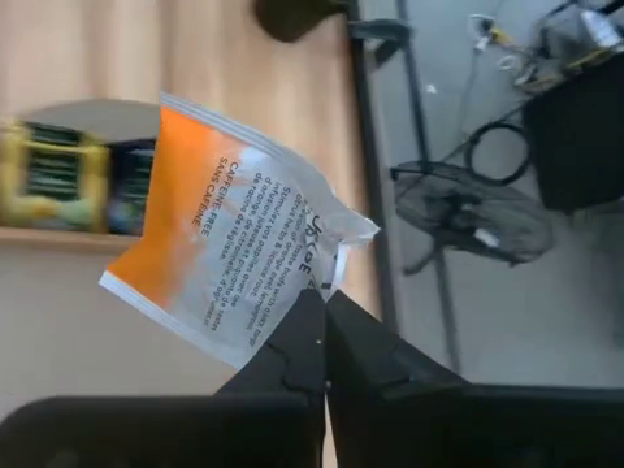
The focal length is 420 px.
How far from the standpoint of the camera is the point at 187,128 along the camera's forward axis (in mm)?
110

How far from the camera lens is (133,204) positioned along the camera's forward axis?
1.097ft

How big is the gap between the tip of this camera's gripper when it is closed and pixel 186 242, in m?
0.041

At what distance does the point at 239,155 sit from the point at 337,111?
0.455 metres

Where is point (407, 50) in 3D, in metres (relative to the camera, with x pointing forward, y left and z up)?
(2.039, -0.450, 0.874)

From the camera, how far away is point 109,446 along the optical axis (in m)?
0.034

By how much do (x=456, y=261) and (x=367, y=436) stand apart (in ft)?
6.150

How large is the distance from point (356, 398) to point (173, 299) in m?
0.067

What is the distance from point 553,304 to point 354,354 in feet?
7.855

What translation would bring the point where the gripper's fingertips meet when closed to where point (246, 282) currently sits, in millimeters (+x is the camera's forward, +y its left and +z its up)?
(4, 20, 6)

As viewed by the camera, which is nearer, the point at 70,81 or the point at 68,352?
the point at 68,352

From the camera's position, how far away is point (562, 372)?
2.063 metres

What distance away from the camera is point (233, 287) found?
0.376 feet

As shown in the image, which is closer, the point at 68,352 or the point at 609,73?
the point at 68,352

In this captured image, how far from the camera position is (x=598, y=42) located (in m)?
2.737

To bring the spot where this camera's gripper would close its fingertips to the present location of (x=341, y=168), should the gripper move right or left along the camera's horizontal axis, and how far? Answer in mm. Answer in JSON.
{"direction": "right", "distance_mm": 32}

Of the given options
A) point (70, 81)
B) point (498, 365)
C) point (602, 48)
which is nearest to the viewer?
point (70, 81)

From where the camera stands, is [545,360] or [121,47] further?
[545,360]

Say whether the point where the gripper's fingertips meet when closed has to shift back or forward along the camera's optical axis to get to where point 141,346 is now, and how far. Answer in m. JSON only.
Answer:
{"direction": "forward", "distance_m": 0.250}

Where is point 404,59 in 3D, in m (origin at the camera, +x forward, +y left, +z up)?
(2.017, -0.433, 0.822)

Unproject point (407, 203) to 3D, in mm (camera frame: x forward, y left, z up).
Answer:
(1455, -320, 103)

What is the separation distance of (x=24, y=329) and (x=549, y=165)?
2.431m

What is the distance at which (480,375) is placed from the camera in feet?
5.825

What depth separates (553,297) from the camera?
7.051 ft

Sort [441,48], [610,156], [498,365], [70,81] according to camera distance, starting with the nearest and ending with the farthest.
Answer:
[70,81], [498,365], [610,156], [441,48]

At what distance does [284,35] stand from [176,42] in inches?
5.28

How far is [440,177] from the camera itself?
4.231 feet
